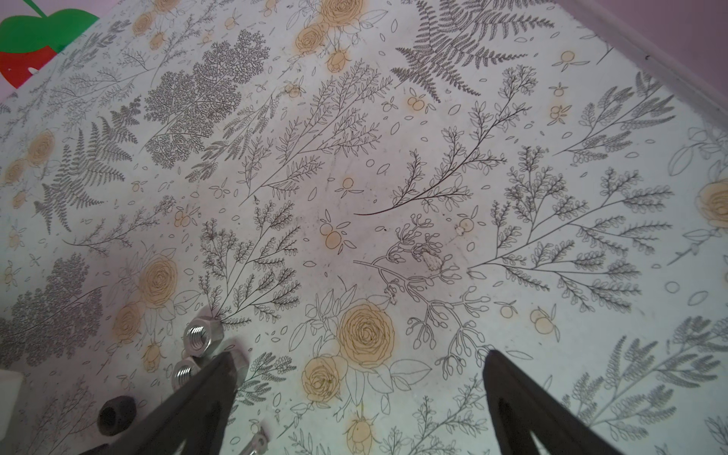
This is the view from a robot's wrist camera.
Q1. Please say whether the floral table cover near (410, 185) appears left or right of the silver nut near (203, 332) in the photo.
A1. right

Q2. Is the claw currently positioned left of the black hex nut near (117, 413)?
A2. nope

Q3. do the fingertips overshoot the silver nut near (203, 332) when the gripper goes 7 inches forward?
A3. yep

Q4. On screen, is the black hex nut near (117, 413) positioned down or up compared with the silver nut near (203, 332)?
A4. down

